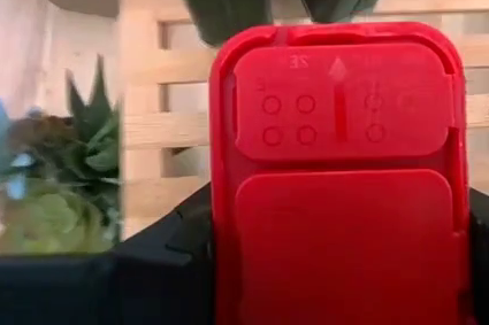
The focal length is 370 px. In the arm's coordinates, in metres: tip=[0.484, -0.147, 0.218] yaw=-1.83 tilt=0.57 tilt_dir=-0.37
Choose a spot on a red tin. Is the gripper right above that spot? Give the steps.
Red tin: pixel (338, 141)
Going straight down, the gripper lands at: (324, 181)
Gap right in the picture ≈ -0.005 m (measured parallel to the ground, though from here the point appears right of the landing spot)
Gap up in the picture ≈ 0.005 m
Picture right, in the arm's axes = (cos(yaw), sin(yaw)) = (cos(-1.83), sin(-1.83)) = (-0.256, -0.967)
Picture up, in the arm's axes = (-sin(yaw), cos(yaw)) = (0.967, -0.256)
Move = gap right · picture right + gap up · picture up = -0.005 · (-0.256, -0.967) + 0.005 · (0.967, -0.256) = (0.006, 0.004) m
New position = tip + move = (0.484, -0.147) + (0.006, 0.004) = (0.490, -0.143) m
Length of the move = √(0.006² + 0.004²) = 0.007 m
Lined up (within 0.02 m)? 0.007 < 0.02, so yes
